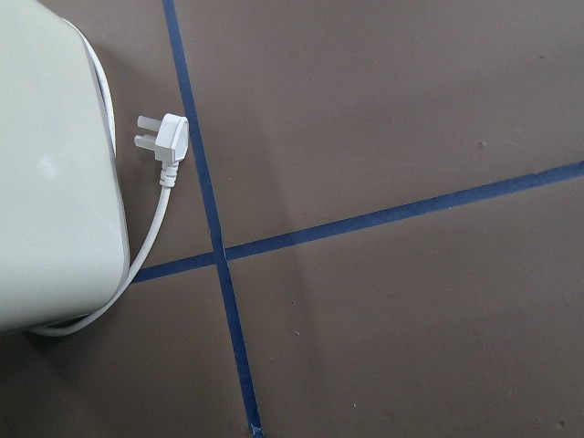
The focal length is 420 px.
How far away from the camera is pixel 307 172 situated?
1.061 ft

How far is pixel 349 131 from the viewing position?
1.045ft

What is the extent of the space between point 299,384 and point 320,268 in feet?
0.284

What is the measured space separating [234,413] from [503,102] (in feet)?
0.984

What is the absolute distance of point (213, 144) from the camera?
1.121 feet

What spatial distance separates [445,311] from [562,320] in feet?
0.241

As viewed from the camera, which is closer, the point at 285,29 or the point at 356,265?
the point at 356,265

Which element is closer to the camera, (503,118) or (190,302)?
(503,118)

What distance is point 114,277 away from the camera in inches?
12.44

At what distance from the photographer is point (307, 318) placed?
316 mm

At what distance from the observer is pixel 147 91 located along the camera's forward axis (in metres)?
0.358

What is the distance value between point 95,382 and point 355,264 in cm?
23.6

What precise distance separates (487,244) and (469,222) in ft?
0.062

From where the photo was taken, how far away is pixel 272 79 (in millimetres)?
335

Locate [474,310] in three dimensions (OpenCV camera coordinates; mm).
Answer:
(124, 61, 291)

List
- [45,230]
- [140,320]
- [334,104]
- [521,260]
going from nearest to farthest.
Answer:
[45,230]
[521,260]
[334,104]
[140,320]

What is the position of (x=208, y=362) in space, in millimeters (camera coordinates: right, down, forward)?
(-65, 110, 330)

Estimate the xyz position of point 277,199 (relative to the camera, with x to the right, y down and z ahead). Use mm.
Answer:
(-11, -17, 327)

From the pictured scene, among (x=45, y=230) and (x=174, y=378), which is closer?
(x=45, y=230)

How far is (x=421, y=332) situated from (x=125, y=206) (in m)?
0.253

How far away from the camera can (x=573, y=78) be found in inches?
11.31

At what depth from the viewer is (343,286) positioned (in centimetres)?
31.1

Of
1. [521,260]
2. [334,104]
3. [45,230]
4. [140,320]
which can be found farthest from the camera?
[140,320]
